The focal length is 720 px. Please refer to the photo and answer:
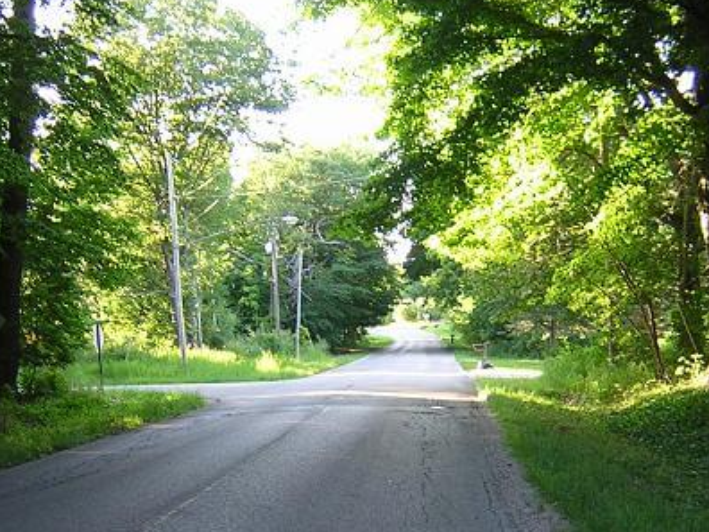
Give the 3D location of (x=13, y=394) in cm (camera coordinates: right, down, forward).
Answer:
(-718, 273, 1510)

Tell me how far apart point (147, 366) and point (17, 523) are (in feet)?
79.1

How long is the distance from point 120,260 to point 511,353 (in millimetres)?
33872

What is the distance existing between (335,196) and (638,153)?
1538 inches

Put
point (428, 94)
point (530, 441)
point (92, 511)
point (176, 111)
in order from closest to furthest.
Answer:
point (92, 511)
point (530, 441)
point (428, 94)
point (176, 111)

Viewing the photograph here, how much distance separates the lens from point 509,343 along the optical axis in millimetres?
46804

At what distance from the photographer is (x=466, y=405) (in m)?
16.9

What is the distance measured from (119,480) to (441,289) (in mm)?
43453

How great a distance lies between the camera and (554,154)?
14.8m

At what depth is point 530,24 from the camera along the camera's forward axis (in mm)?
10606

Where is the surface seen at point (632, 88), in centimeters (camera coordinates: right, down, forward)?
(436, -276, 1139)

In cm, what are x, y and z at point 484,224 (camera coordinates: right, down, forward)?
(302, -94, 1675)

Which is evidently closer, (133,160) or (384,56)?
(384,56)

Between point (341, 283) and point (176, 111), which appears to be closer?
point (176, 111)

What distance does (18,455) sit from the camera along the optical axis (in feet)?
32.8

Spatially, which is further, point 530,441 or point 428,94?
point 428,94

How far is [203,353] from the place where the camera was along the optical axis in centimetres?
3303

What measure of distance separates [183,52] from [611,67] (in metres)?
24.7

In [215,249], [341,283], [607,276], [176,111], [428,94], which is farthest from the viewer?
[341,283]

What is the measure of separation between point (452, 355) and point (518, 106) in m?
42.9

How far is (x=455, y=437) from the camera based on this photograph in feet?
38.0

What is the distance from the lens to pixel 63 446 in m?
11.1

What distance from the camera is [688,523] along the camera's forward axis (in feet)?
19.1
